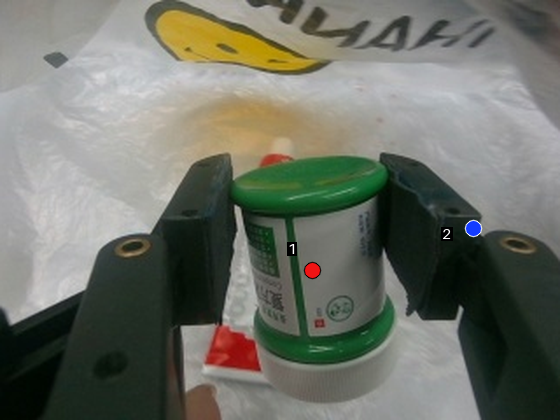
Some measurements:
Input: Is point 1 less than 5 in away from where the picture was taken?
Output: Yes
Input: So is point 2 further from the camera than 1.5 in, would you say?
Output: Yes
